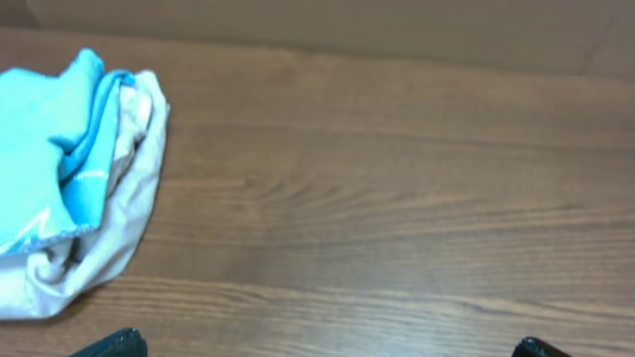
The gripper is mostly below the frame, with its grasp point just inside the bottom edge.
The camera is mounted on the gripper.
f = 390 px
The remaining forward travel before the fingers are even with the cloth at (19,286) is 0.16 metres.
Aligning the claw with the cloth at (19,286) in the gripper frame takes 0.24 metres to the left and 0.10 metres down.
